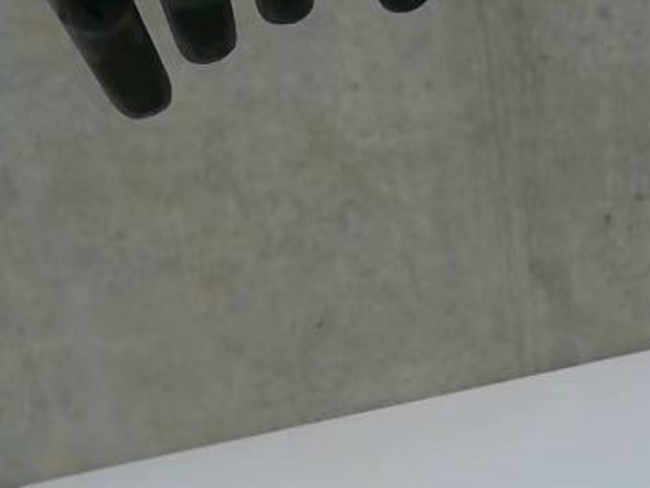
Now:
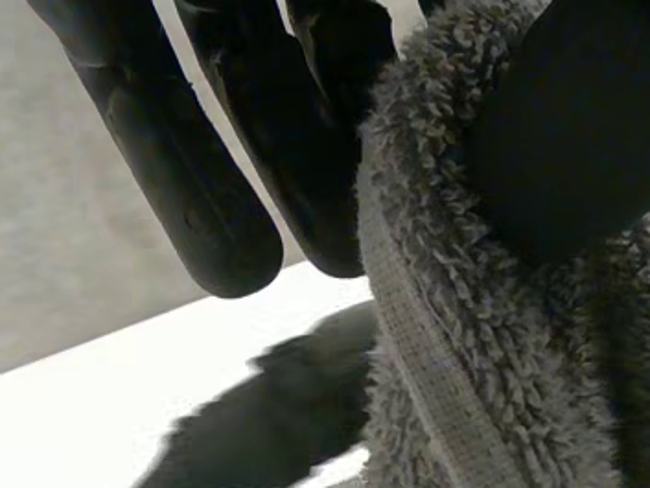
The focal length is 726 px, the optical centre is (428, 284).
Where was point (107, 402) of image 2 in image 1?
[528, 469]
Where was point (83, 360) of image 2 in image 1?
[488, 406]
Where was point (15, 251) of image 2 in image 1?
[442, 284]
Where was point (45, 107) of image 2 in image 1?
[496, 143]
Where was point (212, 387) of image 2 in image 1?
out of view
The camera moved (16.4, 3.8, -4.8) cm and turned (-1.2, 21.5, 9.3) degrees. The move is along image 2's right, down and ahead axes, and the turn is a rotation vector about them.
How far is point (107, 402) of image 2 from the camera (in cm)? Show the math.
Same point in image 1: (528, 469)
Lens distortion: small
With the camera's turn undone = (528, 469) rotated by (1.2, -21.5, -9.3) degrees = (281, 459)
Shift in x = 281 − 107 = 174 px
Pixels from centre = 281 − 428 = -147 px
Depth = (focal length × move right − pixels from centre × move ahead) / shift = (726 × 16.4 − (-147) × (-4.8)) / 174 = (11906.4 − 705.6) / 174 = 11200.8 / 174 = 64.4 cm
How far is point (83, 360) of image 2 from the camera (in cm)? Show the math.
Same point in image 1: (488, 406)
Lens distortion: small
With the camera's turn undone = (488, 406) rotated by (1.2, -21.5, -9.3) degrees = (230, 405)
Shift in x = 230 − 83 = 147 px
Pixels from centre = 230 − 428 = -198 px
Depth = (focal length × move right − pixels from centre × move ahead) / shift = (726 × 16.4 − (-198) × (-4.8)) / 147 = (11906.4 − 950.4) / 147 = 10956 / 147 = 74.5 cm
